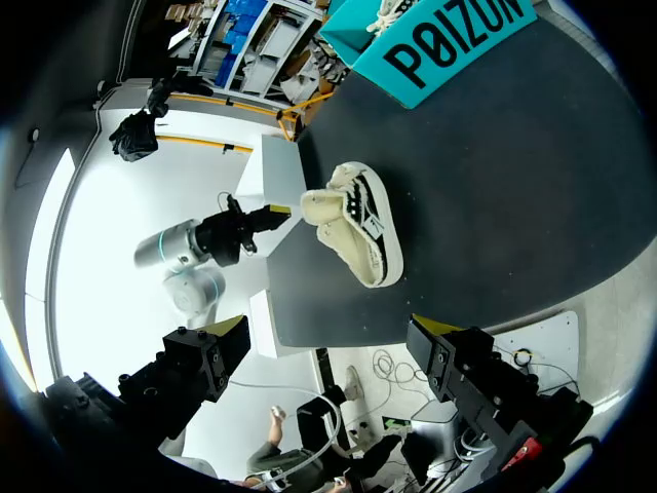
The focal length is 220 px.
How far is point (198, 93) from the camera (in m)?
1.34
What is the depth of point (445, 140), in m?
0.29
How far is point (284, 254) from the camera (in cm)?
74.8
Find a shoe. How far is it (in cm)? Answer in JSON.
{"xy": [352, 390], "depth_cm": 142.4}
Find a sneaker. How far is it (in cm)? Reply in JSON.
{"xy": [350, 213], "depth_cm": 33.4}
